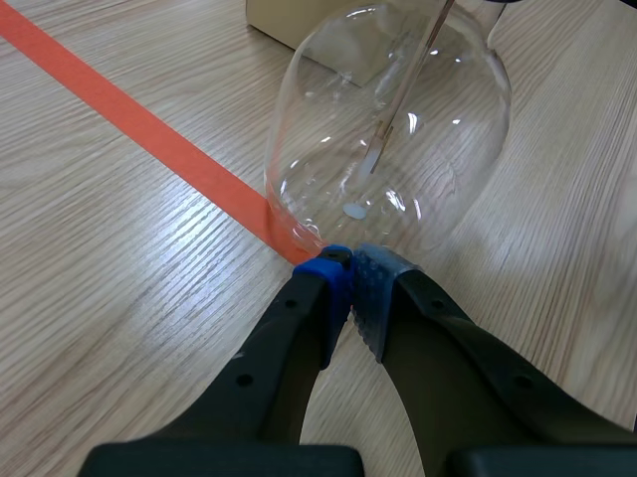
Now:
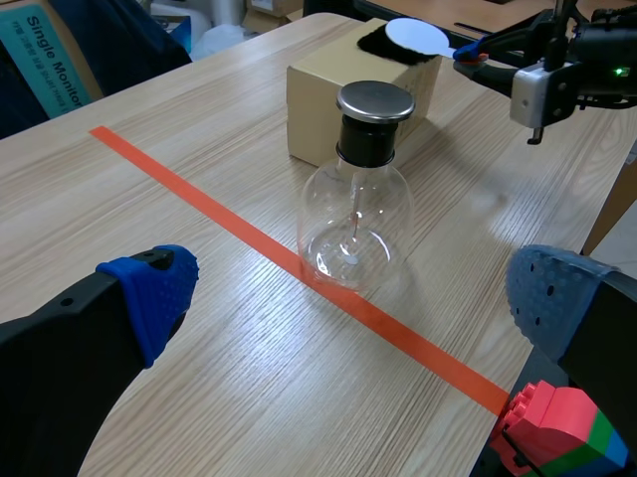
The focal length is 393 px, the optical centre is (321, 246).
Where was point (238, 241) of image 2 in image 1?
[149, 161]
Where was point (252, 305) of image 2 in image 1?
[171, 289]
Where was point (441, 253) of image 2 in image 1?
[492, 210]
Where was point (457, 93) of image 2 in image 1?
out of view
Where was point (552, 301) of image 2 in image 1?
on the gripper
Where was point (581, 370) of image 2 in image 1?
on the gripper
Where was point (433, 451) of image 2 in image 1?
out of view
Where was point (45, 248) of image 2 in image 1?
out of view
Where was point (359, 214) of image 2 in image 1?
[415, 120]
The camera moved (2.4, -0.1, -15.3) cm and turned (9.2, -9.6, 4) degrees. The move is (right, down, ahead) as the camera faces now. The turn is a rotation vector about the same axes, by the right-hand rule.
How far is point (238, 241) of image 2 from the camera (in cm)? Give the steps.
In image 1: (149, 161)
Lens distortion: small
Corrected for the turn = (149, 161) rotated by (-9.2, 9.6, -4) degrees = (222, 237)
Disparity in x = 222 − 238 = -16 px
Pixels from centre = 222 − 321 = -99 px
Depth = (focal length × move right − pixels from centre × move ahead) ÷ disparity = (393 × 2.4 − (-99) × (-15.3)) ÷ (-16) = (943.2 − 1514.7) ÷ (-16) = -571.5 ÷ (-16) = 35.7 cm
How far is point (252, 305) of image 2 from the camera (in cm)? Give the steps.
In image 1: (171, 289)
Lens distortion: small
Corrected for the turn = (171, 289) rotated by (-9.2, 9.6, -4) degrees = (245, 359)
Disparity in y = 359 − 305 = 54 px
Pixels from centre = 359 − 246 = 113 px
Depth = (focal length × move down − pixels from centre × move ahead) ÷ disparity = (393 × (-0.1) − 113 × (-15.3)) ÷ 54 = (-39.3 − (-1728.9)) ÷ 54 = 1689.6 ÷ 54 = 31.3 cm
